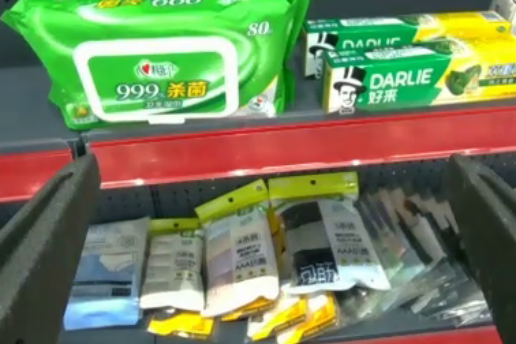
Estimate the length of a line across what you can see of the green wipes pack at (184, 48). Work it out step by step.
Physical span: about 18.8 cm
Endpoints: (39, 57), (296, 42)
Span in the image = sqrt((296 - 39)^2 + (57 - 42)^2) = 257 px
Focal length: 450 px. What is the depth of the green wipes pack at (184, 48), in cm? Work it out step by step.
Depth = focal length * physical span / span in the image = 450 * 18.8 / 257 = 32.9 cm
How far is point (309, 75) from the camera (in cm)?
42.3
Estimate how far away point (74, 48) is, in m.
0.315
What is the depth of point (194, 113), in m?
0.360
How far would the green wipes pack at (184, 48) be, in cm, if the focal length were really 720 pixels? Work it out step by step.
Depth = focal length * physical span / span in the image = 720 * 18.8 / 257 = 52.7 cm
